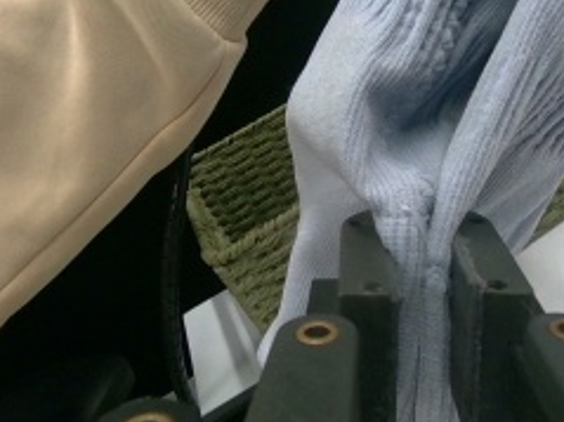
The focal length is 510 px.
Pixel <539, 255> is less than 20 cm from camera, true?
No.
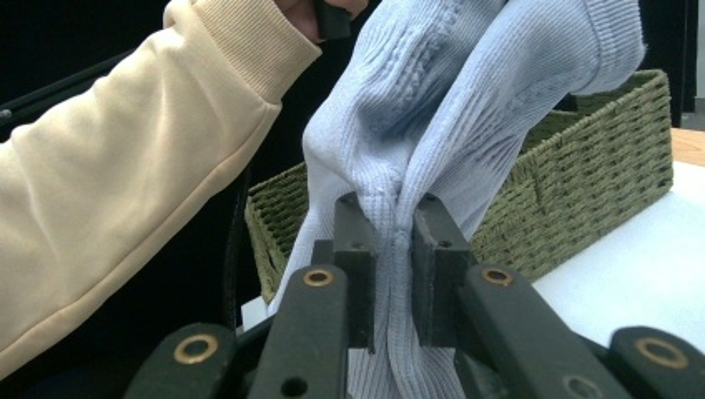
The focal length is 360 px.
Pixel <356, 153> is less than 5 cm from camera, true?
No.
